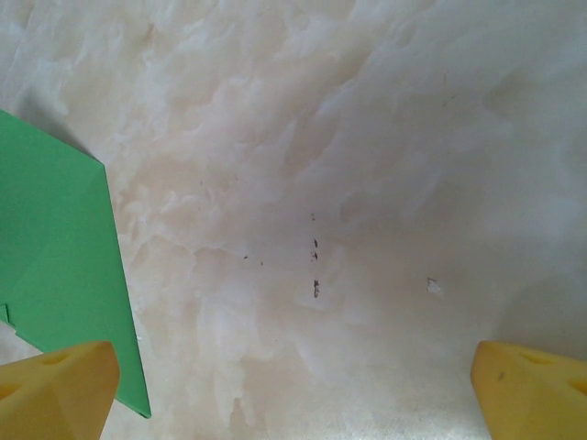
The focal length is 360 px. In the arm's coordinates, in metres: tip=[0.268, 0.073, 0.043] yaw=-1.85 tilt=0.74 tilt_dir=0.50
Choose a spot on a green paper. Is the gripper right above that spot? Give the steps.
Green paper: at (64, 293)
Spot straight below the gripper: (350, 332)
Offset right in the picture ≈ -0.149 m
Offset up in the picture ≈ 0.005 m
Picture right, in the arm's axes = (cos(yaw), sin(yaw)) = (cos(-1.85), sin(-1.85)) = (-0.276, -0.961)
Picture up, in the arm's axes = (-sin(yaw), cos(yaw)) = (0.961, -0.276)
Move = offset right * picture right + offset up * picture up = -0.149 * (-0.276, -0.961) + 0.005 * (0.961, -0.276) = (0.046, 0.142) m
New position = tip + move = (0.268, 0.073) + (0.046, 0.142) = (0.314, 0.215) m
Length of the move = sqrt(0.046^2 + 0.142^2) = 0.149 m
Lined up (within 0.02 m)? 0.149 >= 0.02, so no
